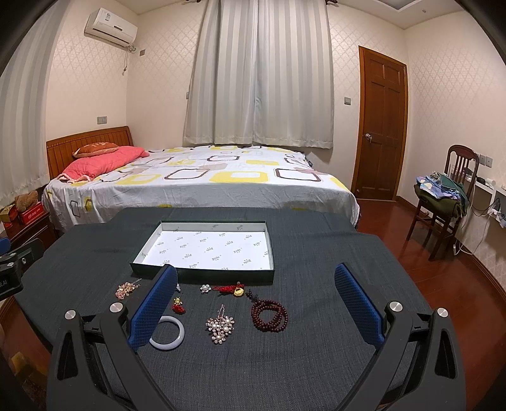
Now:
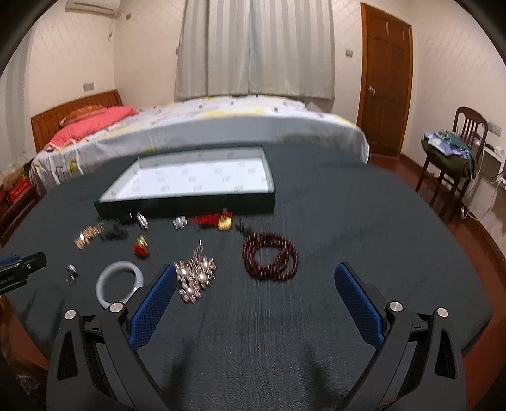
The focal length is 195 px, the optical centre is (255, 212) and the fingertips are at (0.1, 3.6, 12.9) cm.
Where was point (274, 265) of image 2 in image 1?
[272, 322]
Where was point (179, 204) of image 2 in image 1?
[203, 275]
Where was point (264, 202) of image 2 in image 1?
[266, 276]
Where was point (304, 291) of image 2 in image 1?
[290, 338]
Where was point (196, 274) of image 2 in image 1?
[222, 327]
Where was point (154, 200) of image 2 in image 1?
[184, 269]
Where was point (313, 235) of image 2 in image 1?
[300, 300]
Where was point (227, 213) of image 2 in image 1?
[240, 285]
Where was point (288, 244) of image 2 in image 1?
[282, 308]
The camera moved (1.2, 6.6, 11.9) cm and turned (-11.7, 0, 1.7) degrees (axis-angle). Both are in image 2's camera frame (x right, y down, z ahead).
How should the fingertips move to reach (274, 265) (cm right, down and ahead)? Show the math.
In image 1: (272, 322)
Lens distortion: too large to triangulate
Estimated depth ~ 20.1 cm
Right of the camera ~ 2.0 cm
Down from the camera ~ 5.7 cm
From the fingertips = (right, down, depth) - fingertips = (2.0, 5.7, 20.1) - (0.1, 3.6, 12.9) = (1.9, 2.1, 7.2) cm
Between the fingers? no
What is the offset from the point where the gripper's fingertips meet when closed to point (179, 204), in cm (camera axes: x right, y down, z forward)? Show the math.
In image 1: (203, 275)
Lens distortion: too large to triangulate
Estimated depth ~ 27.7 cm
Right of the camera ~ -11.5 cm
Down from the camera ~ -1.2 cm
From the fingertips = (right, down, depth) - fingertips = (-11.5, -1.2, 27.7) - (0.1, 3.6, 12.9) = (-11.6, -4.8, 14.8) cm
Between the fingers? no
